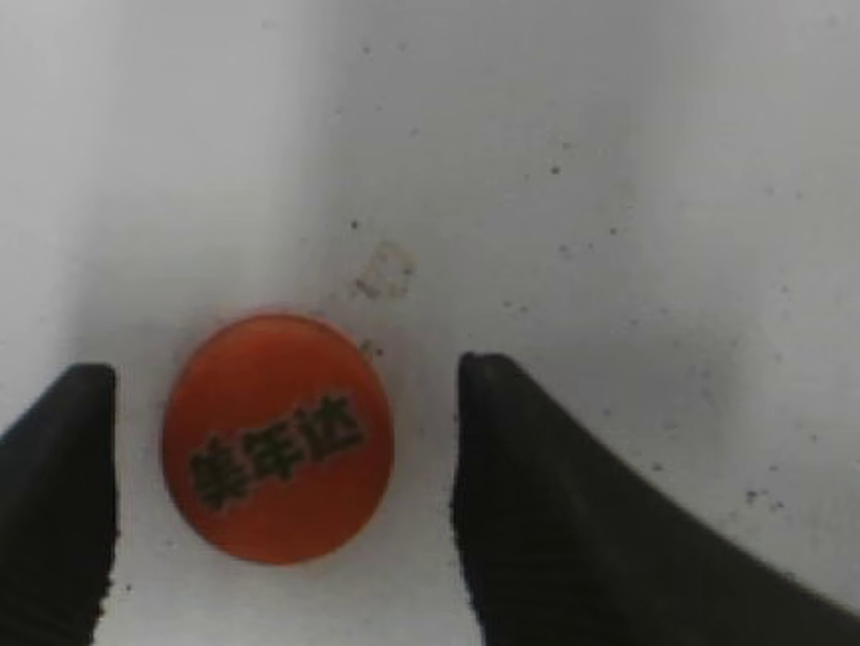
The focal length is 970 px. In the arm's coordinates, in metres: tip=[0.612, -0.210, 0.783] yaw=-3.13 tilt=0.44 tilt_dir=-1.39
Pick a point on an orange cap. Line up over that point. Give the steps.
Orange cap: pixel (278, 442)
Going straight down, the gripper lands at: (288, 437)
Error right in the image ≈ -0.001 m
Error up in the image ≈ 0.000 m
Image right, in the arm's axes = (cos(yaw), sin(yaw)) = (cos(-3.13), sin(-3.13)) = (-1.000, -0.012)
Image up, in the arm's axes = (-sin(yaw), cos(yaw)) = (0.012, -1.000)
Move = error right × image right + error up × image up = -0.001 × (-1.000, -0.012) + 0.000 × (0.012, -1.000) = (0.001, 0.000) m
Goal = tip + move = (0.612, -0.210) + (0.001, 0.000) = (0.613, -0.210) m
Distance to move = √(0.001² + 0.000²) = 0.001 m
Lined up to begin with (within 0.02 m)? 0.001 < 0.02, so yes
